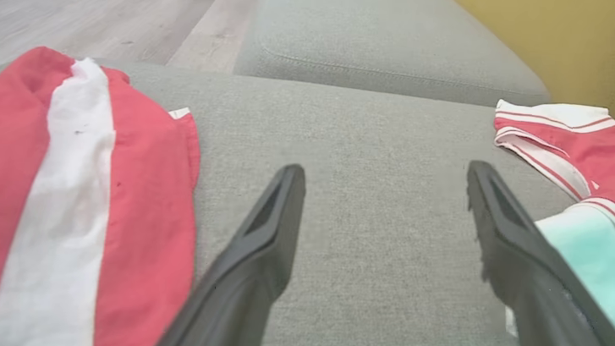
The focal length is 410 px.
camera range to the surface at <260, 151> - 33cm
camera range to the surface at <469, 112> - 45cm
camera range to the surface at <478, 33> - 83cm
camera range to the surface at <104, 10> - 159cm
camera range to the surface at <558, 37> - 72cm
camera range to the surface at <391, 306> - 23cm
